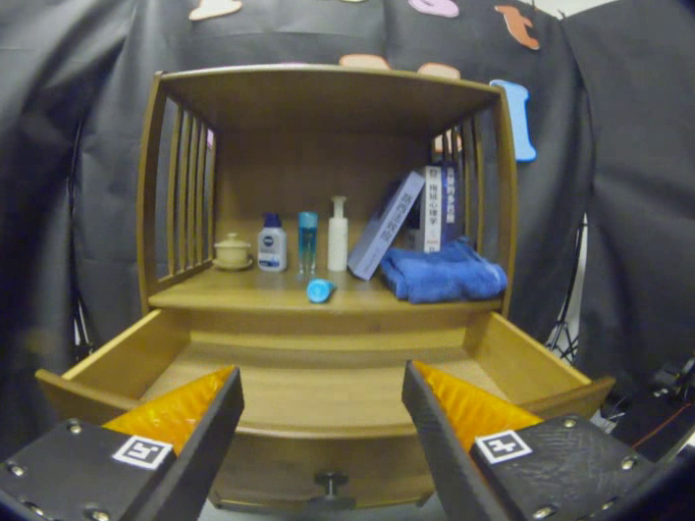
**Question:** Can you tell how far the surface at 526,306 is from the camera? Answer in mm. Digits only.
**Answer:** 975

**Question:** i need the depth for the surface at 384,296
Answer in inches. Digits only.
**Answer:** 19

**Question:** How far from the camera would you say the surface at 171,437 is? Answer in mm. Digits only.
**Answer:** 77

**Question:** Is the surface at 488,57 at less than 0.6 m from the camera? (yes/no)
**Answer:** no

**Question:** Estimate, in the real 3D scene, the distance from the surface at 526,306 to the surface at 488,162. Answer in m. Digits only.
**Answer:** 0.56

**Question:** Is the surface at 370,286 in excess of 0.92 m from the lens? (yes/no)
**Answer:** no

